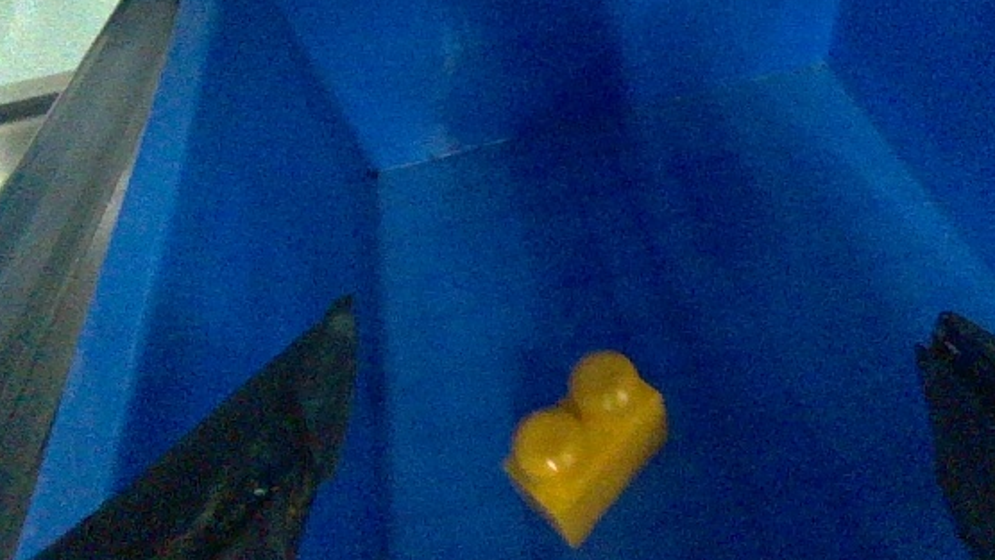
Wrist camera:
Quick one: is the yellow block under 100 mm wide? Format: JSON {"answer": true}
